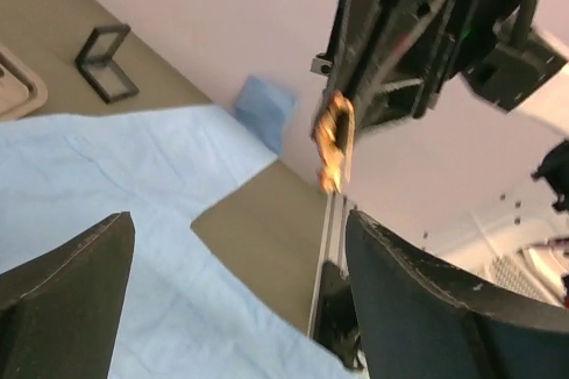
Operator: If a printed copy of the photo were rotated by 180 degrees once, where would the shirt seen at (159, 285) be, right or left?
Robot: Right.
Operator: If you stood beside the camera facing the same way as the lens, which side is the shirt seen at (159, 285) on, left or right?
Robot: Left.
